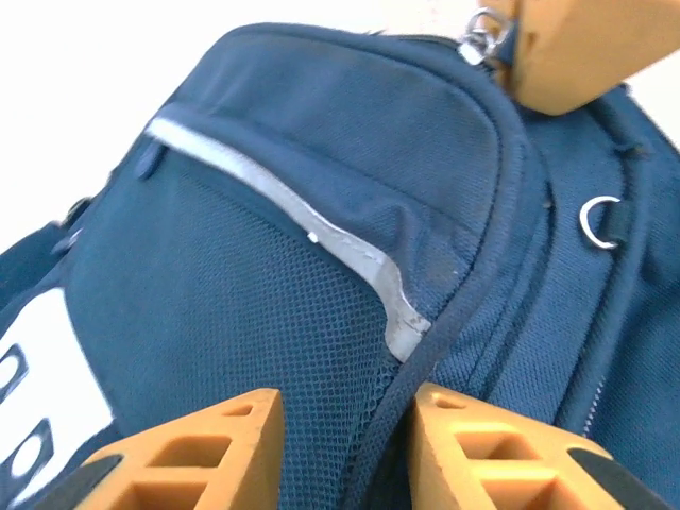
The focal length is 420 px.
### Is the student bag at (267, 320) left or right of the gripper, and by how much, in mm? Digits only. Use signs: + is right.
-20

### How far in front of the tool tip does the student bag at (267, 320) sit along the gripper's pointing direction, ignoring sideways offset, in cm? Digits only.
2.8

